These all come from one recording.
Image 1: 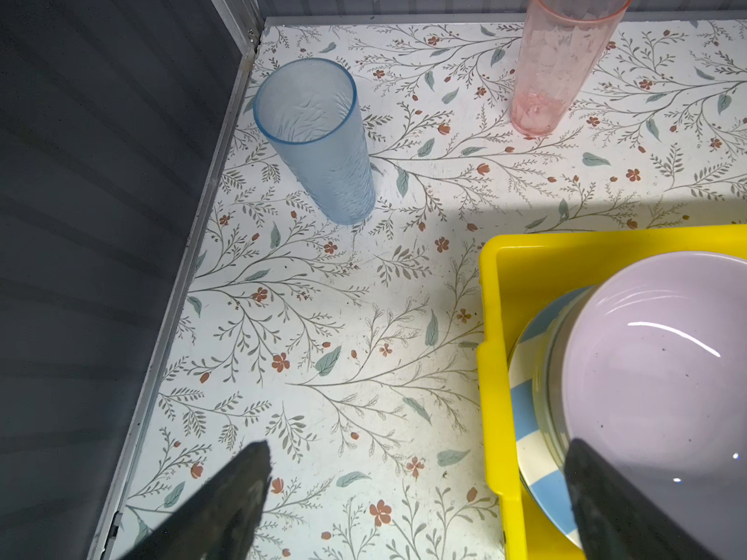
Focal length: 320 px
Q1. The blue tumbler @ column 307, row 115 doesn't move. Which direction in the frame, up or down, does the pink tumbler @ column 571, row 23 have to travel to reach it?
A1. down

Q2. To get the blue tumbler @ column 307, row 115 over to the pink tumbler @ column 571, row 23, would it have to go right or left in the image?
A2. right

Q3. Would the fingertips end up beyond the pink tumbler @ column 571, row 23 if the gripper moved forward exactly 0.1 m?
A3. no

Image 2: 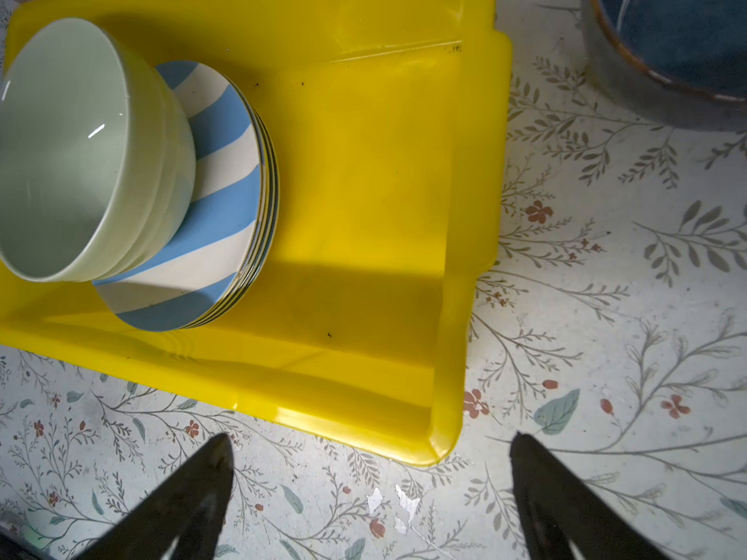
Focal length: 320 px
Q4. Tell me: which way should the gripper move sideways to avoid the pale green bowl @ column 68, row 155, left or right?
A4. right

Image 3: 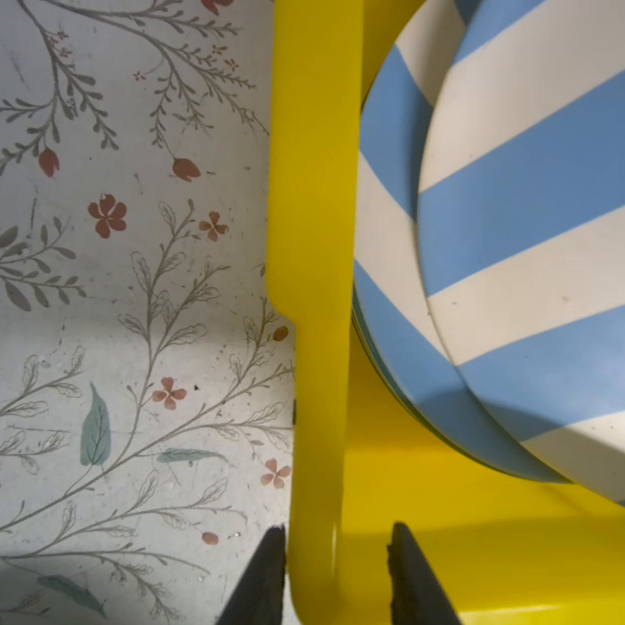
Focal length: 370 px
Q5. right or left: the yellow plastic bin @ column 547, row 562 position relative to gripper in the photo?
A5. right

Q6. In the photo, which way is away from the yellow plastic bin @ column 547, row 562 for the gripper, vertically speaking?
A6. up

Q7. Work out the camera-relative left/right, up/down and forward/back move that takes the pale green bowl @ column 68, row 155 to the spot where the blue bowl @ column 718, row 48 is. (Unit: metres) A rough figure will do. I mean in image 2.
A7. 0.44 m right, 0.02 m up, 0.09 m back

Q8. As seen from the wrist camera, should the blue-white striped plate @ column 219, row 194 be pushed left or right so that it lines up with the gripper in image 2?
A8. right

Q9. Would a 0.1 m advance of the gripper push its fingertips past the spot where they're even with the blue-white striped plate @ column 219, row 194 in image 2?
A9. no

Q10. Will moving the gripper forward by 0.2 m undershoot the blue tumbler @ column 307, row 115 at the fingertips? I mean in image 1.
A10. yes

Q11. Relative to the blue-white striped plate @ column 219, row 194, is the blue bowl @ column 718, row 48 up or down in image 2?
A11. up

